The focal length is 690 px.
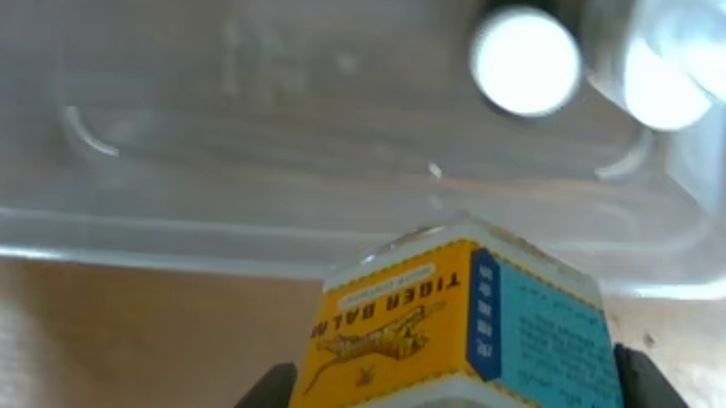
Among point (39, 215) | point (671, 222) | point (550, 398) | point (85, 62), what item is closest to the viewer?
point (550, 398)

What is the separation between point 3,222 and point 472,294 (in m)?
0.365

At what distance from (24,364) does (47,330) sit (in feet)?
0.092

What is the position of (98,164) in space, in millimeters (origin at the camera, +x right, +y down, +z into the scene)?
(-134, -21, 364)

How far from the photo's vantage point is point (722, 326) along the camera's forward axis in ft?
1.090

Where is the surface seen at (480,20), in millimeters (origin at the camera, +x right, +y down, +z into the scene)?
(54, -84, 307)

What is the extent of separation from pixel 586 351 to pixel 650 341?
28.6 cm

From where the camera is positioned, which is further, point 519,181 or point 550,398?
point 519,181

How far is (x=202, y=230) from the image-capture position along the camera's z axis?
1.198ft

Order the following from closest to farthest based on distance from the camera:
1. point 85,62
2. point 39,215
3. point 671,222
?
point 671,222 < point 85,62 < point 39,215

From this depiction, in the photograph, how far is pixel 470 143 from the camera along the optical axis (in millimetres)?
326

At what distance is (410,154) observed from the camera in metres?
0.333

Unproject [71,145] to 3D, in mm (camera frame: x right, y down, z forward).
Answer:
(-148, -31, 363)

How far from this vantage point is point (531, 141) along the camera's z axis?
321 millimetres

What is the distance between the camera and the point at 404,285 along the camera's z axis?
9.0cm

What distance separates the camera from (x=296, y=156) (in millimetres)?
344

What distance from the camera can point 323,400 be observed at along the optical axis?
81 mm

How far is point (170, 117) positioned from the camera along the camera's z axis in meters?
0.349

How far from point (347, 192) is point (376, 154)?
0.082 feet

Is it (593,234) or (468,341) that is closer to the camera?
(468,341)

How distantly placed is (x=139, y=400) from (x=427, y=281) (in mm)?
357

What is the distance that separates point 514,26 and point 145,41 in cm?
20.9

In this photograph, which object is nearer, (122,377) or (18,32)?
(18,32)
